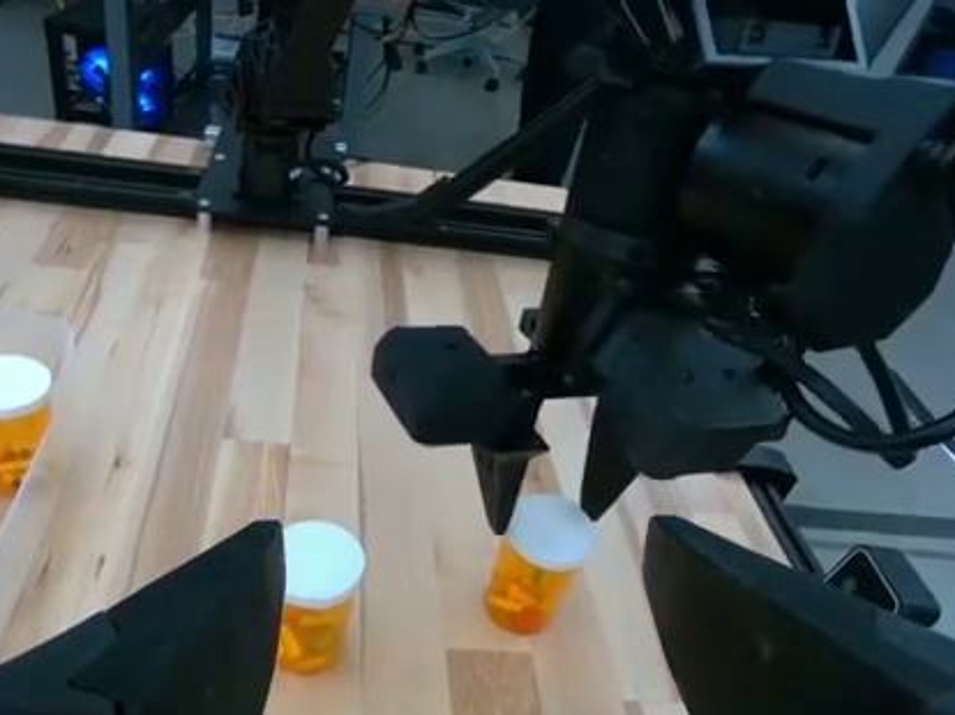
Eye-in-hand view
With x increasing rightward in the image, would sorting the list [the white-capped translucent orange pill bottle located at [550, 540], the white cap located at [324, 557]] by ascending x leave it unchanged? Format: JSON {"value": "no"}
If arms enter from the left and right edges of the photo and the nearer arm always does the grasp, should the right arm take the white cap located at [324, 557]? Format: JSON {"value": "no"}
